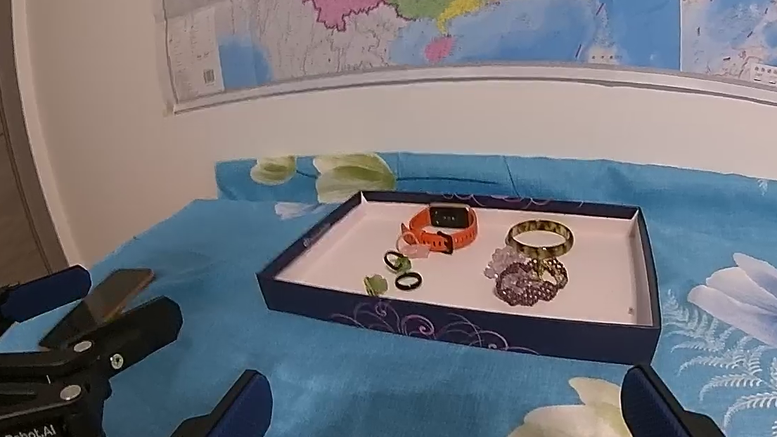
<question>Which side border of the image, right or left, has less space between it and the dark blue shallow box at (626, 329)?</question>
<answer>right</answer>
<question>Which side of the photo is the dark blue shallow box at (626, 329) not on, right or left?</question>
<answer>left</answer>
